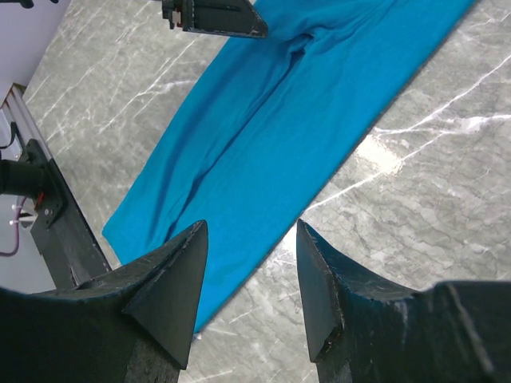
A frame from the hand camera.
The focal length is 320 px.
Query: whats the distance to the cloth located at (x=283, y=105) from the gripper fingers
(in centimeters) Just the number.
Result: 23.1
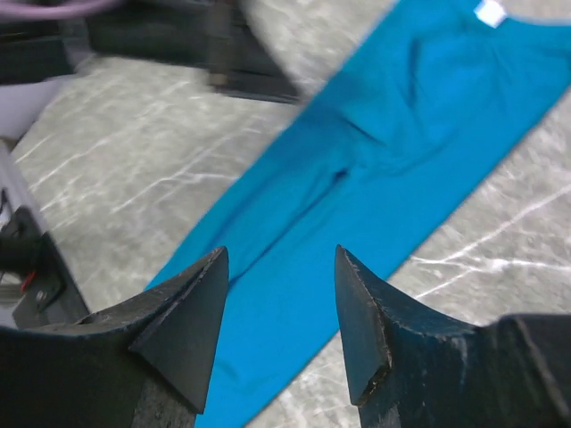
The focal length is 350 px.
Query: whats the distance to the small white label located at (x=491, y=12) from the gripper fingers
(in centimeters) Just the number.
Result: 41.2
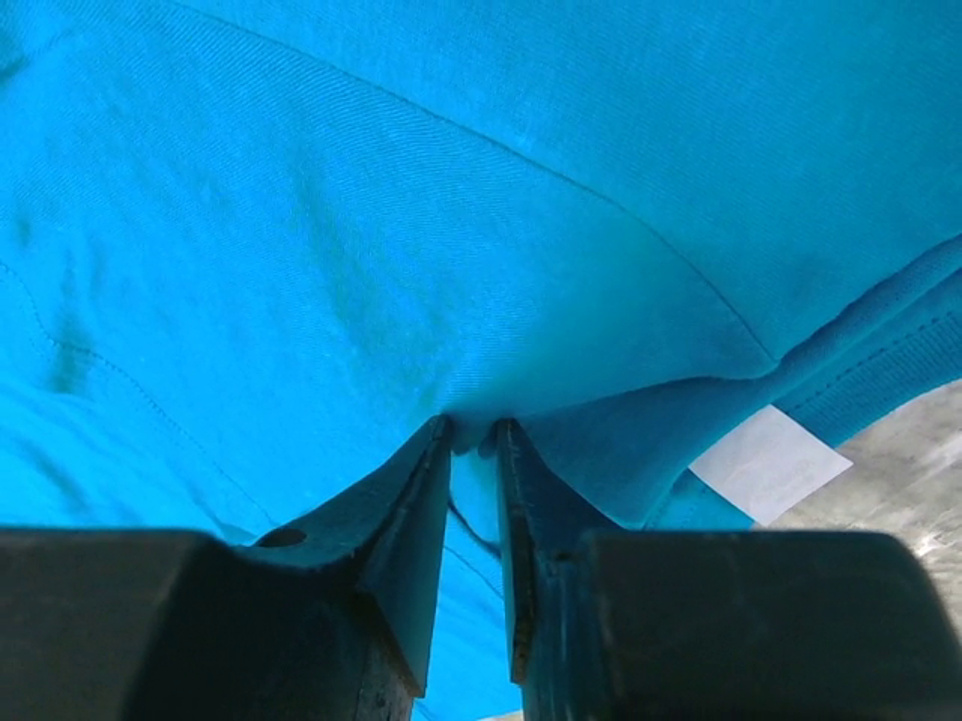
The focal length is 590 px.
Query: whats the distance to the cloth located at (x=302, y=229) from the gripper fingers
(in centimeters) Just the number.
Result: 6.2
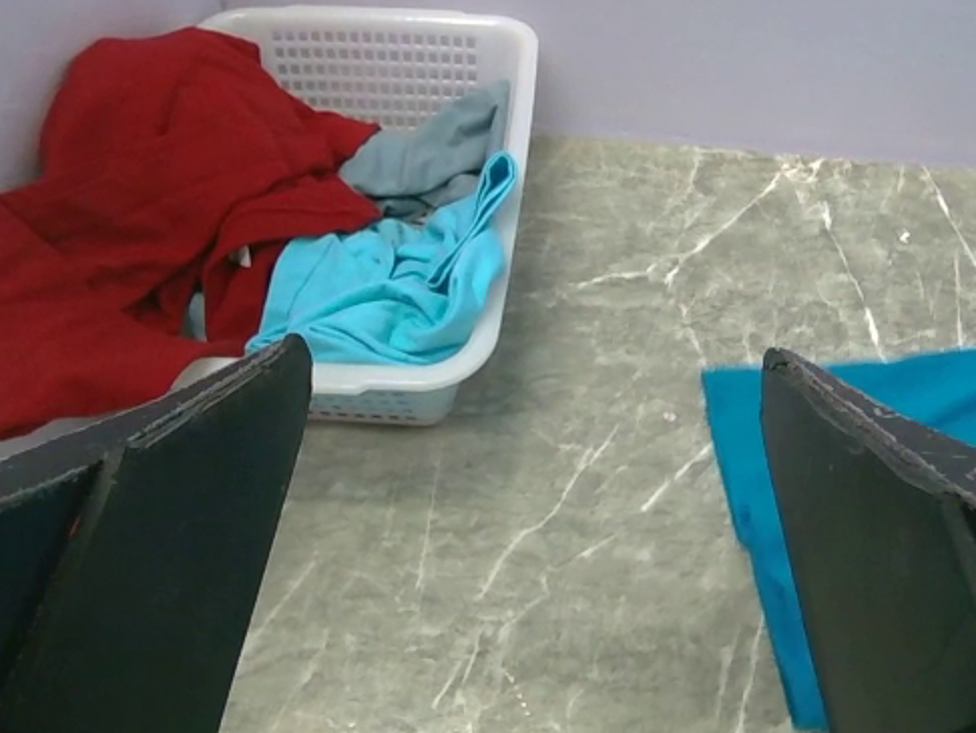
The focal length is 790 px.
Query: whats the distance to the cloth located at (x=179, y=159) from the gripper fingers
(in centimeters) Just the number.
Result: 39.5
